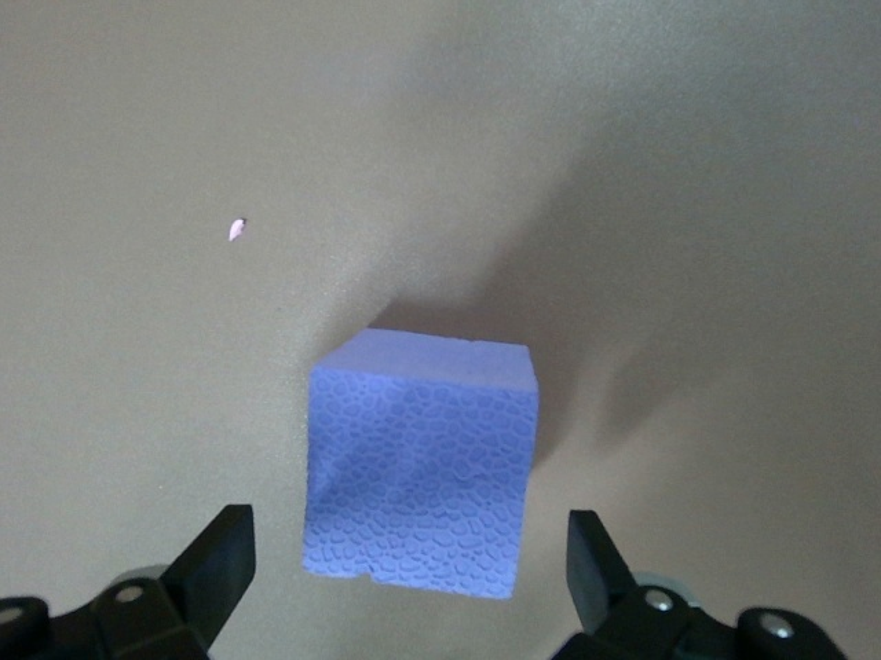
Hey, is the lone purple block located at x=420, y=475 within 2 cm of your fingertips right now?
No
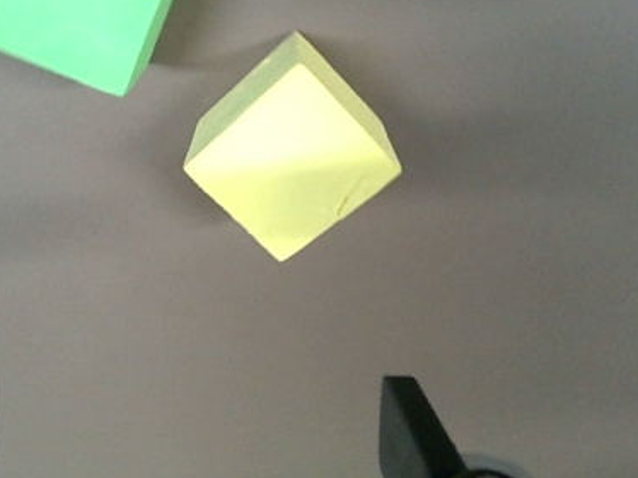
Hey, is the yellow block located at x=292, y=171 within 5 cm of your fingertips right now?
No
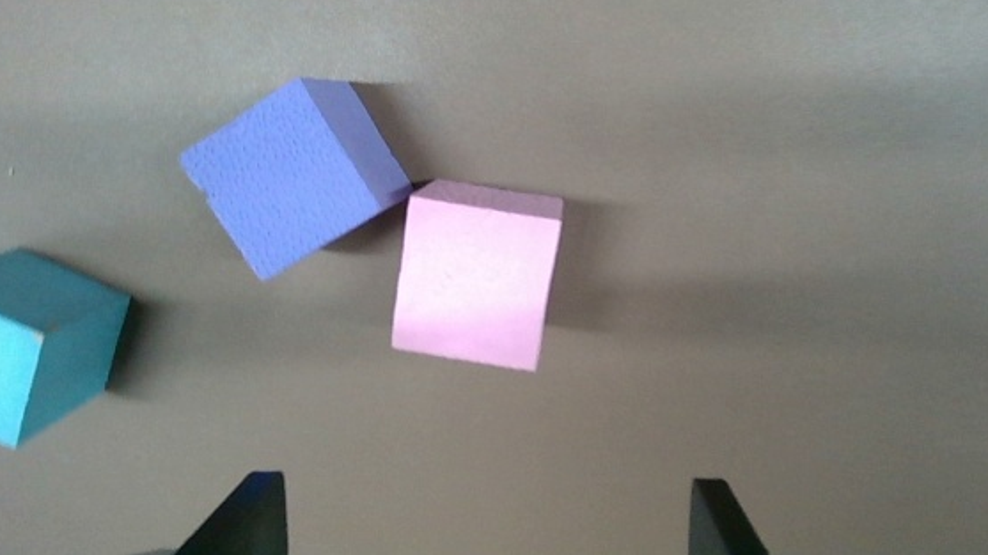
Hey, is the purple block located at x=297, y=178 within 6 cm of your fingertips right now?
No
